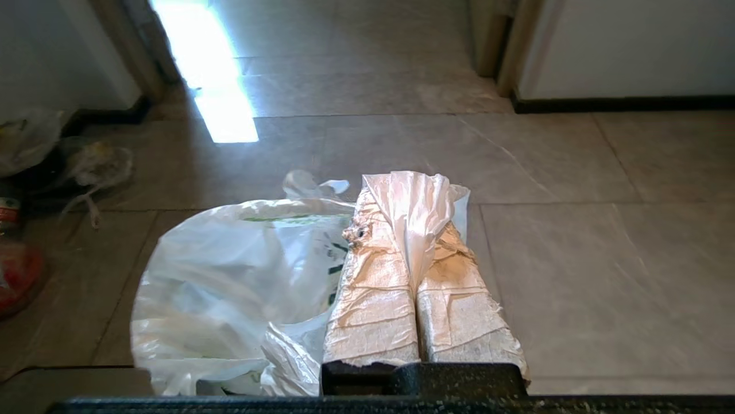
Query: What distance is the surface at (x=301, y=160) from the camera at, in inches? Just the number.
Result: 42.1
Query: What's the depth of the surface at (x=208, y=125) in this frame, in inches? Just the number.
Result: 46.7
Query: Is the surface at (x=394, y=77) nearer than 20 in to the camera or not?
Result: nope
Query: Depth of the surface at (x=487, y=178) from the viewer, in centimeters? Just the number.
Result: 100.3
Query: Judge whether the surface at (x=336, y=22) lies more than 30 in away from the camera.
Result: yep
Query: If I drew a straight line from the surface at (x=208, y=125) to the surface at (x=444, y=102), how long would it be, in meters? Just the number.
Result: 0.763
